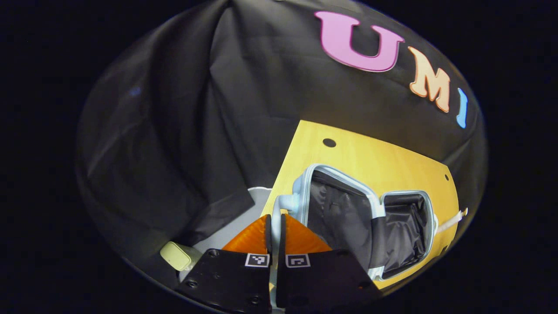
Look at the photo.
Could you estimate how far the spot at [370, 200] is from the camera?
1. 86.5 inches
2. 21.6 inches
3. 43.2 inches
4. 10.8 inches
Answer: 4
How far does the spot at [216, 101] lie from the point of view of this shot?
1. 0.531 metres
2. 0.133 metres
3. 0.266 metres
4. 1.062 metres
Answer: 1
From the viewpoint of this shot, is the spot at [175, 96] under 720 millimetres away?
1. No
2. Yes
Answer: 2
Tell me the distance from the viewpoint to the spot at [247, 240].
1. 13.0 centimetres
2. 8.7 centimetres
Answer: 2
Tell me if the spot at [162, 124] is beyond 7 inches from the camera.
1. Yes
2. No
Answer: 1
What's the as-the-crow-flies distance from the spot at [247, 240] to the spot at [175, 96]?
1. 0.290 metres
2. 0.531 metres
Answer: 2
